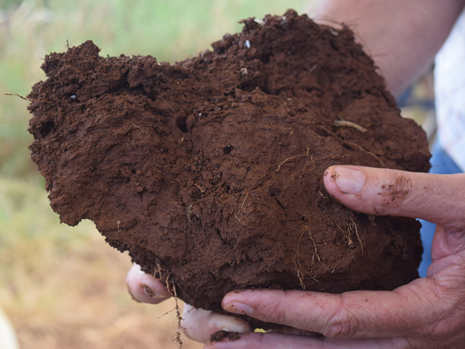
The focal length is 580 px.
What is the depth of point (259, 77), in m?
0.264
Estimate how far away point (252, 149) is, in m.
0.244
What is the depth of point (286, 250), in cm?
23.6
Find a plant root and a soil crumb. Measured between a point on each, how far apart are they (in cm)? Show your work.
Plant root: pixel (349, 143), depth ≈ 25.7 cm
Soil crumb: pixel (231, 161), depth ≈ 24.1 cm
Gap across the image ≈ 5.3 cm
Depth gap = 25.7 - 24.1 = 1.6 cm
Total distance = sqrt(gap across the image^2 + depth gap^2) = sqrt(5.3^2 + 1.6^2) = 5.5 cm
